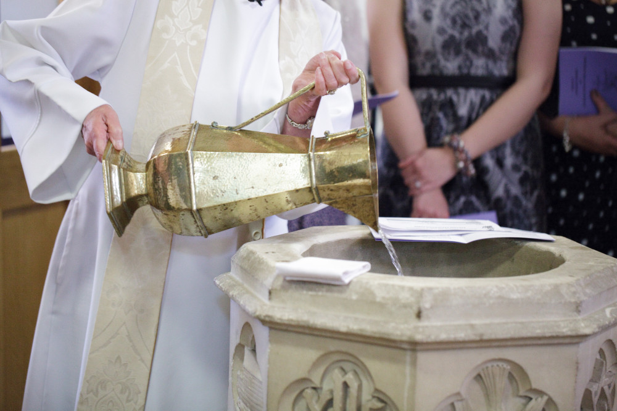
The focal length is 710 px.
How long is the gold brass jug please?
12.6 in.
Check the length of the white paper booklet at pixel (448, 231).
9.5 in.
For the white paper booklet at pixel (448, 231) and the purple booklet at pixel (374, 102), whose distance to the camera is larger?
The purple booklet.
